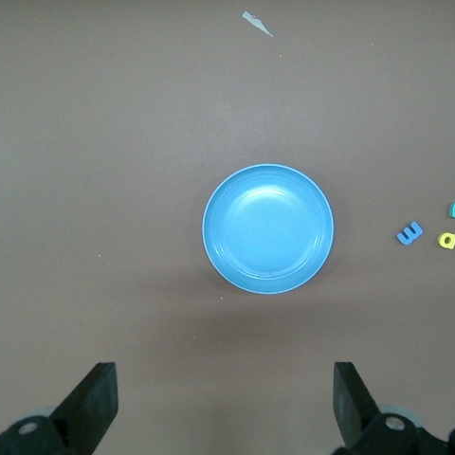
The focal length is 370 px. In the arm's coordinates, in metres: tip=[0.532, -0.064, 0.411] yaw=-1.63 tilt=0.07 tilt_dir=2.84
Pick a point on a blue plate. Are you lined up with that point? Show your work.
Blue plate: at (268, 217)
Where the gripper would land: (247, 231)
Error right in the picture ≈ 0.034 m
Error up in the picture ≈ 0.022 m
Picture right, in the arm's axes = (cos(yaw), sin(yaw)) = (cos(-1.63), sin(-1.63)) = (-0.059, -0.998)
Picture up, in the arm's axes = (-sin(yaw), cos(yaw)) = (0.998, -0.059)
Move = error right * picture right + error up * picture up = 0.034 * (-0.059, -0.998) + 0.022 * (0.998, -0.059) = (0.020, -0.035) m
New position = tip + move = (0.532, -0.064) + (0.020, -0.035) = (0.552, -0.099) m
Length of the move = sqrt(0.020^2 + (-0.035)^2) = 0.040 m
Lined up (within 0.02 m)? 0.040 >= 0.02, so no
